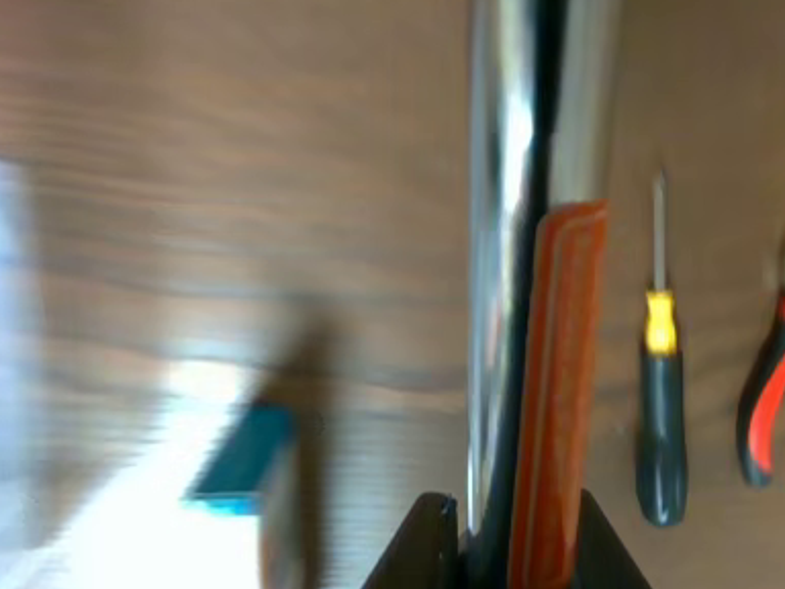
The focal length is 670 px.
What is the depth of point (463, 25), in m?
0.25
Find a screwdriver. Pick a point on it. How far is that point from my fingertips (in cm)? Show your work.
Where the fingertips would meet: at (489, 545), depth: about 9.5 cm
Screwdriver: at (663, 446), depth: about 27.3 cm
Forward = object depth - fingertip depth = 27.3 - 9.5 = 17.8 cm
Right of the fingertips: about 7.1 cm
Down from the fingertips: about 2.5 cm
Straight-line distance = sqrt(forward^2 + right^2 + down^2) = sqrt(17.8^2 + 7.1^2 + 2.5^2) = 19.3 cm
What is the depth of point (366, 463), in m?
0.28
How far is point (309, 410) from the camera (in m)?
0.27
